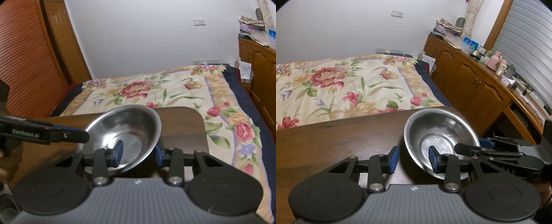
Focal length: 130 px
The bed at (345,82) and the brown worktop at (336,138) are 628 mm apart.
From where the picture was taken, the bed at (345,82) is about 671 mm away.
The distance between the lens and the metal bowl at (441,138) is 225 mm.
The distance of the metal bowl at (441,138) from the point at (419,78) is about 806 mm.
Measured from the camera, the brown worktop at (336,138) is 178 mm away.
From the lens, the point at (452,189) is about 58 mm away.
Of the point at (447,186) and the point at (400,180), the camera is farther from the point at (400,180).
The camera is separated from the point at (375,177) by 70 mm.
